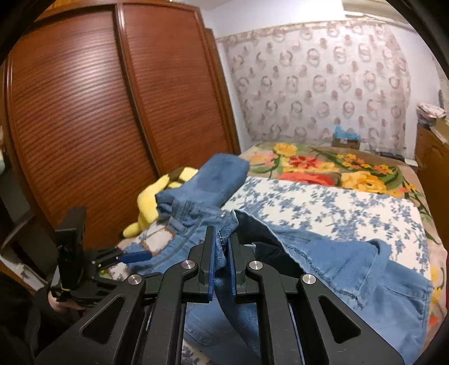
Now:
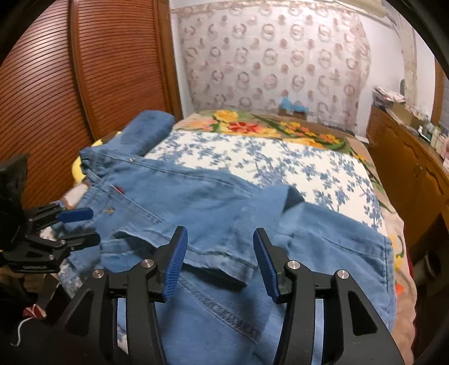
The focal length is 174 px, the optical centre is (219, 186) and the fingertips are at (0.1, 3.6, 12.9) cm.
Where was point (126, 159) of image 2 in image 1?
[216, 214]
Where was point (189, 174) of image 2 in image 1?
[282, 234]
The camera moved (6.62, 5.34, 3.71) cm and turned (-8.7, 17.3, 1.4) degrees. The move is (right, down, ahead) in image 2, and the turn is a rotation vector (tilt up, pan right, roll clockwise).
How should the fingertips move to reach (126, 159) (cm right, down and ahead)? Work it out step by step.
Match in image 1: (216, 214)
Lens distortion: too large to triangulate
Estimated depth ≈ 28.2 cm
Right of the camera ≈ -17.2 cm
Down from the camera ≈ -4.8 cm
From the fingertips = (right, down, depth) - fingertips = (-17.2, -4.8, 28.2) - (0.1, 3.6, 12.9) = (-17.3, -8.4, 15.3) cm
If I closed now, would that point be between the fingertips? no
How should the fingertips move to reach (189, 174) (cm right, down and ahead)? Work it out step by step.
Match in image 1: (282, 234)
Lens distortion: too large to triangulate
Estimated depth ≈ 26.4 cm
Right of the camera ≈ -4.7 cm
Down from the camera ≈ -1.7 cm
From the fingertips = (right, down, depth) - fingertips = (-4.7, -1.7, 26.4) - (0.1, 3.6, 12.9) = (-4.8, -5.3, 13.5) cm
If I closed now, would that point be between the fingertips? no
